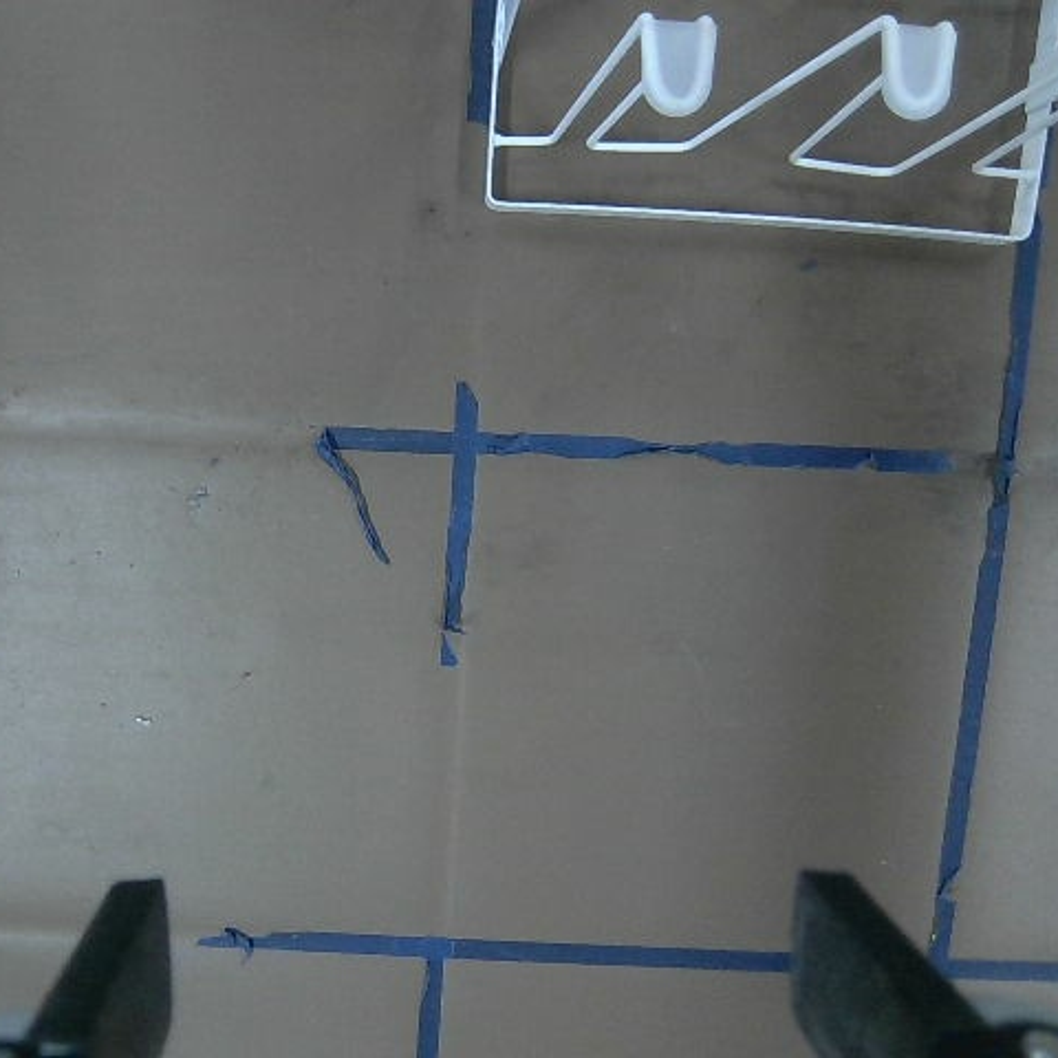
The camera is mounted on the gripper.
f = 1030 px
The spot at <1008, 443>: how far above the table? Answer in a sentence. It's 0.0 cm up.
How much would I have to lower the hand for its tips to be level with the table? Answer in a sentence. The tips are 30.4 cm up.
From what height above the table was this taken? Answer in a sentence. It's 45.4 cm up.
